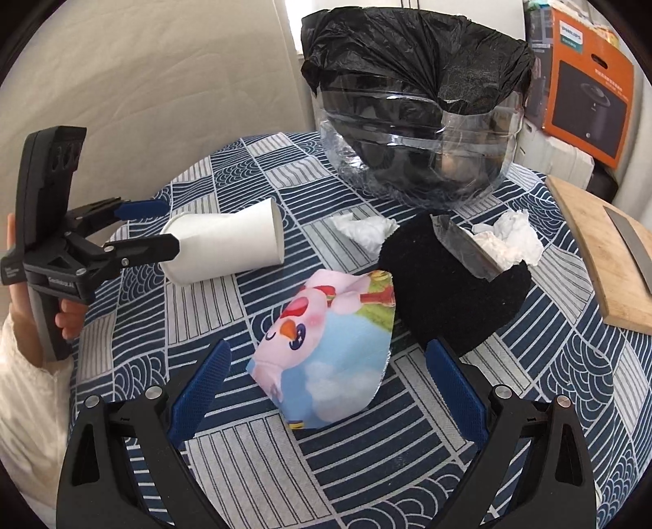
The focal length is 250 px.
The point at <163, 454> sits 4 cm from the camera.
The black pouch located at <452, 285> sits 11 cm from the camera.
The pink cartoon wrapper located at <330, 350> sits 12 cm from the camera.
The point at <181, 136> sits 35 cm from the camera.
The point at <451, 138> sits 16 cm from the camera.
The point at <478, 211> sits 23 cm from the camera.
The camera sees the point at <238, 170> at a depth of 35 cm.
